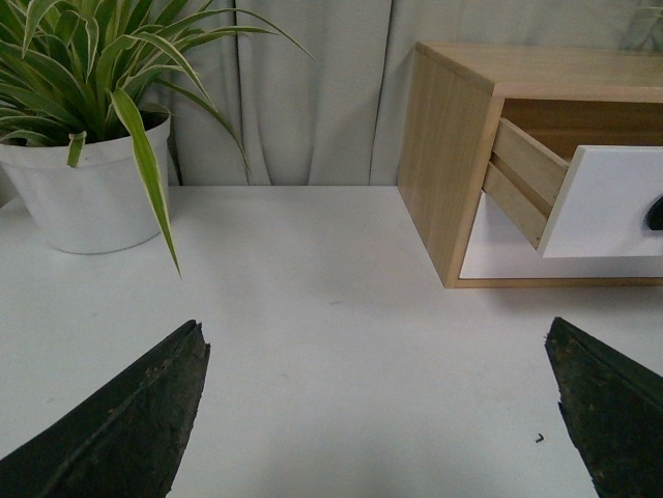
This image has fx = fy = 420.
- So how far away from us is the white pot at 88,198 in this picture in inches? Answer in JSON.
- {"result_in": 16.4}
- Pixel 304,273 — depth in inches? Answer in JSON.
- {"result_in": 18.2}
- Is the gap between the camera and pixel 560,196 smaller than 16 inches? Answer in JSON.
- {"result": true}
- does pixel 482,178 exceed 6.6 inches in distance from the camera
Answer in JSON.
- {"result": true}
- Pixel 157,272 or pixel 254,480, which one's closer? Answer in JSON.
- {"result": "pixel 254,480"}
